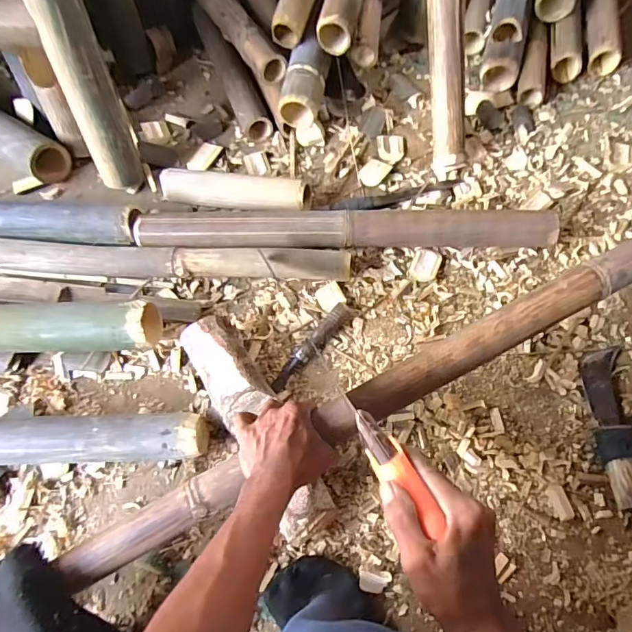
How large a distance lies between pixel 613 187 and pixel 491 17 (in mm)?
397

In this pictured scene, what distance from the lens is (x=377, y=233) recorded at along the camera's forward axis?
2.364ft

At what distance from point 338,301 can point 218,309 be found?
0.193 m

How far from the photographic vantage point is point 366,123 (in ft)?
2.824

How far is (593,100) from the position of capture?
847 mm

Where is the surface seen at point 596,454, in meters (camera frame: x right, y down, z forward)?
(0.390, 0.194, 0.571)

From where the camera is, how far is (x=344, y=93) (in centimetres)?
86.4

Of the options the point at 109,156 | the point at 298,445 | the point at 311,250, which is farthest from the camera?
the point at 109,156

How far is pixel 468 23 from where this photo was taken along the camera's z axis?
3.003ft

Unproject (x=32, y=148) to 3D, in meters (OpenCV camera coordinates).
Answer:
(-0.461, -0.263, 0.846)

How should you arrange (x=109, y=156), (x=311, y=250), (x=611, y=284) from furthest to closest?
(x=109, y=156), (x=311, y=250), (x=611, y=284)

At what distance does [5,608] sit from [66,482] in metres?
0.189

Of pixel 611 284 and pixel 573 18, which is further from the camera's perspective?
pixel 573 18

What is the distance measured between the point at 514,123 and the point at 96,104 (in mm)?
687

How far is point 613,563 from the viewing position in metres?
0.507

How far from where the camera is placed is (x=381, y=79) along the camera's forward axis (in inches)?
36.87

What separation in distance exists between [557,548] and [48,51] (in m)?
0.977

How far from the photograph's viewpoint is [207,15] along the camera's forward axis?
0.965 meters

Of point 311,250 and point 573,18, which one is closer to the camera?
point 311,250

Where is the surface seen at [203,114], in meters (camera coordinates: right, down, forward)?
(-0.204, -0.365, 0.948)

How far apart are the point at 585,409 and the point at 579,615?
0.271 m

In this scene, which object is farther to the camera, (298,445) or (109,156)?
(109,156)

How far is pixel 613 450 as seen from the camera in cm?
54.4
